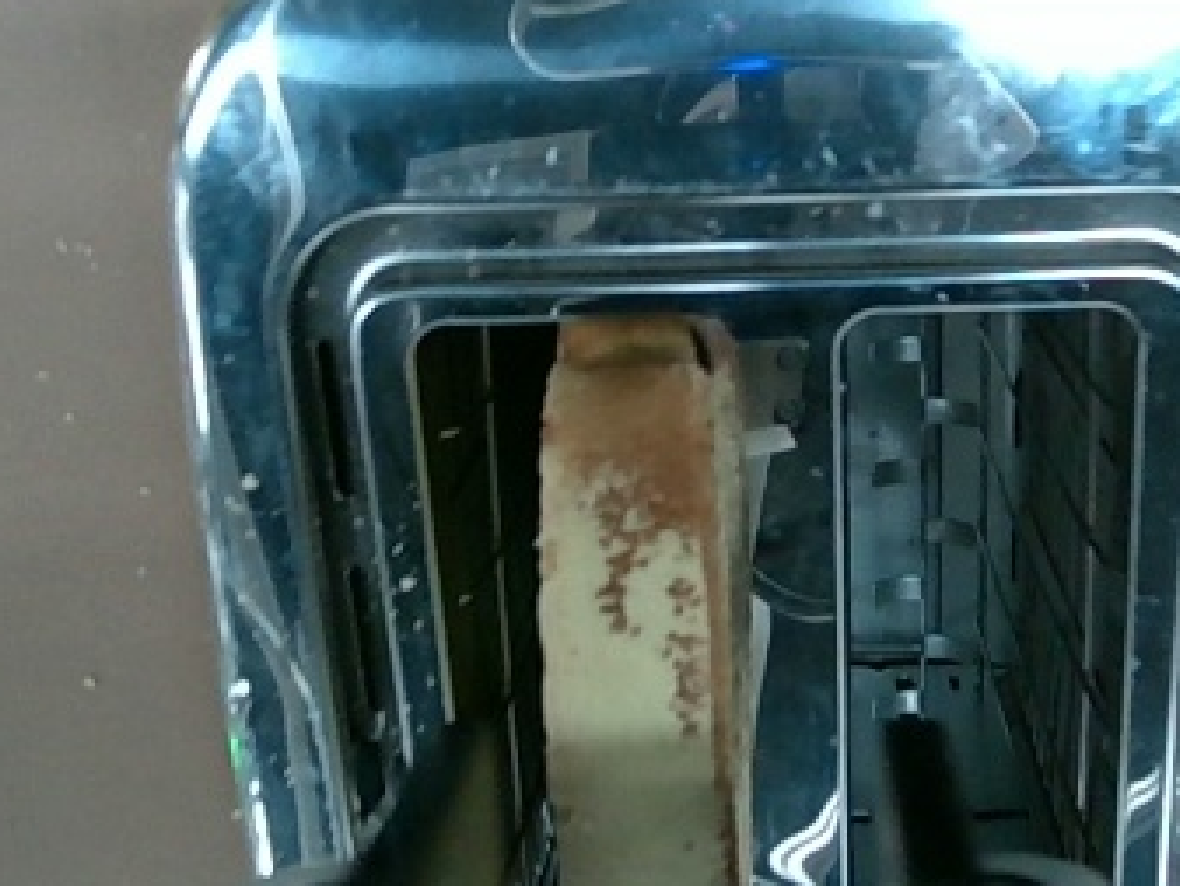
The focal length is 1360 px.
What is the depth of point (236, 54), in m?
0.16
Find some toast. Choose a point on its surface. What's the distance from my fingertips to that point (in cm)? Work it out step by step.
Where the fingertips would meet: pixel (685, 789), depth: about 16.4 cm
Toast: pixel (639, 576), depth: about 13.7 cm
Ahead = object depth - fingertip depth = 13.7 - 16.4 = -2.7 cm
Right of the fingertips: about -0.3 cm
Down from the fingertips: about -3.1 cm
Straight-line distance = sqrt(ahead^2 + right^2 + down^2) = sqrt((-2.7)^2 + (-0.3)^2 + (-3.1)^2) = 4.1 cm
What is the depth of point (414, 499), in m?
0.17
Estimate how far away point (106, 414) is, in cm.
35.9
